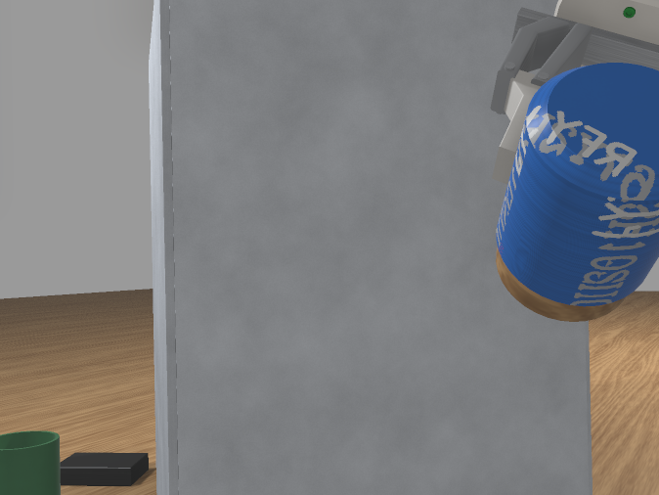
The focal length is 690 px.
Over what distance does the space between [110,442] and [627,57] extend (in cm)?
90.2

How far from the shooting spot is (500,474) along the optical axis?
1.616 feet

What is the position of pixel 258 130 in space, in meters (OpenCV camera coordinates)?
(-0.046, -0.076, 0.449)

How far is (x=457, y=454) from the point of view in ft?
1.587

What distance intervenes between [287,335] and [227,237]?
75mm

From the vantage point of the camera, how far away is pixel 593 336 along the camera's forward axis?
2.201 metres

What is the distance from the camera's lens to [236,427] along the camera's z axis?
0.441 m

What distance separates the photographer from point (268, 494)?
1.463 feet

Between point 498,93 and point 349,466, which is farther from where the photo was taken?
point 349,466

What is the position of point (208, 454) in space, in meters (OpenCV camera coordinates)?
(-0.077, 0.131, 0.436)

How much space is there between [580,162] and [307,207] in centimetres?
24.8

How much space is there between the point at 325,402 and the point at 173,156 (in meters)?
0.188

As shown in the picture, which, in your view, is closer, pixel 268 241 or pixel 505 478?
pixel 268 241

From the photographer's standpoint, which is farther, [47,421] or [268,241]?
[47,421]

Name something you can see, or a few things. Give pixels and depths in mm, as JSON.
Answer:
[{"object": "mug", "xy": [21, 490], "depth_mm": 575}, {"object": "box", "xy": [103, 469], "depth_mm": 807}, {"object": "jar", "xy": [597, 187], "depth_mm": 227}]

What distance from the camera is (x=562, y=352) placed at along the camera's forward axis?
50.9cm

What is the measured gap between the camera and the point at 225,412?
0.439 m

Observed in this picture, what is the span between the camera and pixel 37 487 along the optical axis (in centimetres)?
58.3
